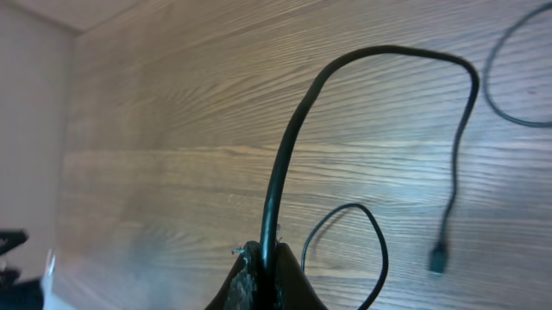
Input: Using depth, how far is the spot at (59,269) from the spot at (486,210)?
A) 105.0 centimetres B) 399.8 centimetres C) 53.8 centimetres D) 204.9 centimetres
Output: A) 105.0 centimetres
Input: How far does the spot at (491,122) lie from the point of view of this shot?
A) 28.9 centimetres B) 147.1 centimetres C) 49.7 centimetres D) 85.5 centimetres
Output: A) 28.9 centimetres
Input: Which is closer: the spot at (482,244), the spot at (198,121)?
A) the spot at (482,244) B) the spot at (198,121)
Output: A) the spot at (482,244)
Input: For this image, determine the depth of the spot at (59,269).
A) 82.3 centimetres B) 39.5 centimetres
Output: A) 82.3 centimetres
Input: closer one? the spot at (247,24) / the spot at (486,210)
A) the spot at (486,210) B) the spot at (247,24)
Output: A) the spot at (486,210)
Input: Distance between the spot at (482,244) and the spot at (198,121) please
A) 98.4 centimetres B) 46.4 centimetres
Output: B) 46.4 centimetres
